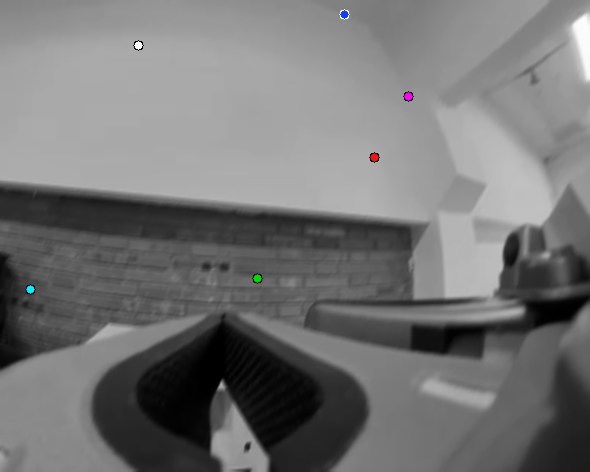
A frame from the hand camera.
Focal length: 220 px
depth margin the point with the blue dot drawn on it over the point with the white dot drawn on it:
30 inches
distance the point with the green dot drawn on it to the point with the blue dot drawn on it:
83 inches
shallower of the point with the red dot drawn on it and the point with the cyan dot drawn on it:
the point with the cyan dot drawn on it
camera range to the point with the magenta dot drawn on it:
55 inches
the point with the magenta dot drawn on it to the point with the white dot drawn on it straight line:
66 inches
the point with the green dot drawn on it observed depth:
36 inches
